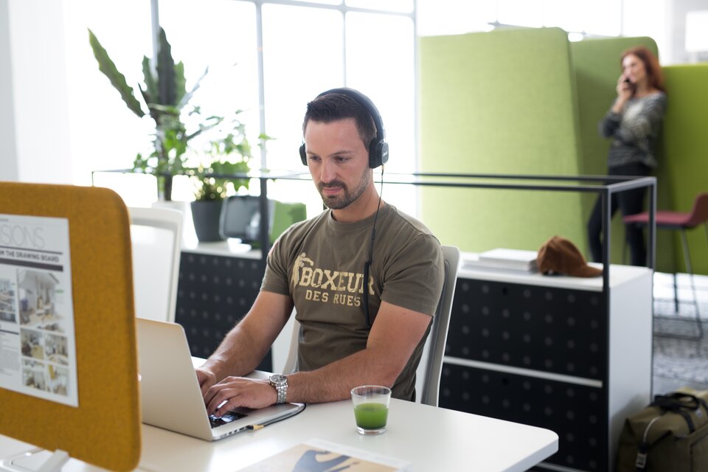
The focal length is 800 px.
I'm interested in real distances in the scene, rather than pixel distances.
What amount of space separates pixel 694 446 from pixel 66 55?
361 cm

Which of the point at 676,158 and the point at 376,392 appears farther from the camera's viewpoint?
the point at 676,158

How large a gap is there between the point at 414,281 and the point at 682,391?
149 centimetres

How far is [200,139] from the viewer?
3910mm

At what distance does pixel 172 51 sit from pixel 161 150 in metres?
0.61

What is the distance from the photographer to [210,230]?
3.52 metres

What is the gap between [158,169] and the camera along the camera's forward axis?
3.54m

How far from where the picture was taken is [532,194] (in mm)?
4953

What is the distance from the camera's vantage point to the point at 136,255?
93.6 inches

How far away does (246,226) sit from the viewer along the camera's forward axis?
10.8 feet

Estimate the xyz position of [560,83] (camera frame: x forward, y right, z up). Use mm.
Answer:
(4891, 1258, 926)

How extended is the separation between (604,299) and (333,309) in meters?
1.06

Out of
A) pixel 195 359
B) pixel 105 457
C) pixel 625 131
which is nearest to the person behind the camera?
pixel 105 457

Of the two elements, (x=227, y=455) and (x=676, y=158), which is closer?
(x=227, y=455)

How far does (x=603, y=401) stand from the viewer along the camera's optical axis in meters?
2.48

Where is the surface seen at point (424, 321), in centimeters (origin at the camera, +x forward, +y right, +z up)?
(166, 15, -18)

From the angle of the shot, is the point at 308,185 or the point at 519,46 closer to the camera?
the point at 519,46

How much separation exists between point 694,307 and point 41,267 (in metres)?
5.05

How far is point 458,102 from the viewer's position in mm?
5242

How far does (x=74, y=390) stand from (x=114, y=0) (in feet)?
14.2

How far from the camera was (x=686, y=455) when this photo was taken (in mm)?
2416

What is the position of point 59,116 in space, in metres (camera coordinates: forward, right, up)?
(4.15, -1.52, 0.62)

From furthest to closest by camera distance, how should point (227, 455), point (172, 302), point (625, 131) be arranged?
point (625, 131)
point (172, 302)
point (227, 455)
